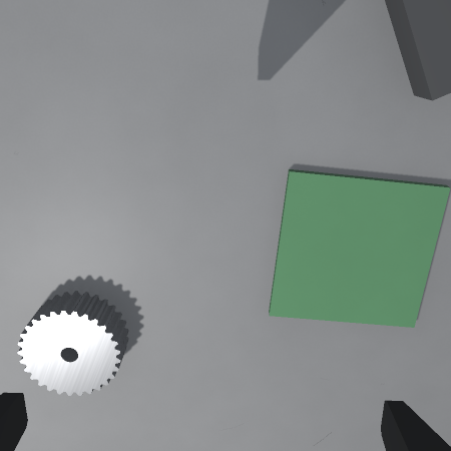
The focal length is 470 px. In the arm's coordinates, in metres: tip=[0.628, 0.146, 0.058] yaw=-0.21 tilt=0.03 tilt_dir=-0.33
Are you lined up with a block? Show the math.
Block: pixel (440, 28)
Going straight down, the gripper lands at: (220, 231)
Error right in the picture ≈ 0.087 m
Error up in the picture ≈ 0.096 m
Picture right, in the arm's axes = (cos(yaw), sin(yaw)) = (cos(-0.21), sin(-0.21)) = (0.978, -0.208)
Picture up, in the arm's axes = (-sin(yaw), cos(yaw)) = (0.208, 0.978)
Move = error right × picture right + error up × picture up = 0.087 × (0.978, -0.208) + 0.096 × (0.208, 0.978) = (0.105, 0.076) m
Goal = tip + move = (0.628, 0.146) + (0.105, 0.076) = (0.733, 0.222) m
Length of the move = √(0.105² + 0.076²) = 0.130 m
Lined up (within 0.02 m)? 0.130 ≥ 0.02, so no
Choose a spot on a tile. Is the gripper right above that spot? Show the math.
Tile: pixel (355, 248)
Going straight down, the gripper lands at: (220, 231)
Error right in the picture ≈ 0.068 m
Error up in the picture ≈ -0.006 m
Picture right, in the arm's axes = (cos(yaw), sin(yaw)) = (cos(-0.21), sin(-0.21)) = (0.978, -0.208)
Picture up, in the arm's axes = (-sin(yaw), cos(yaw)) = (0.208, 0.978)
Move = error right × picture right + error up × picture up = 0.068 × (0.978, -0.208) + (-0.006) × (0.208, 0.978) = (0.065, -0.020) m
Goal = tip + move = (0.628, 0.146) + (0.065, -0.020) = (0.693, 0.126) m
Length of the move = √(0.065² + (-0.020)²) = 0.068 m
Lined up (within 0.02 m)? 0.068 ≥ 0.02, so no
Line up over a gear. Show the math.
Gear: pixel (78, 332)
Going straight down, the gripper lands at: (220, 231)
Error right in the picture ≈ -0.068 m
Error up in the picture ≈ -0.046 m
Picture right, in the arm's axes = (cos(yaw), sin(yaw)) = (cos(-0.21), sin(-0.21)) = (0.978, -0.208)
Picture up, in the arm's axes = (-sin(yaw), cos(yaw)) = (0.208, 0.978)
Move = error right × picture right + error up × picture up = -0.068 × (0.978, -0.208) + (-0.046) × (0.208, 0.978) = (-0.076, -0.031) m
Goal = tip + move = (0.628, 0.146) + (-0.076, -0.031) = (0.552, 0.115) m
Length of the move = √((-0.076)² + (-0.031)²) = 0.082 m
Lined up to begin with (within 0.02 m)? 0.082 ≥ 0.02, so no
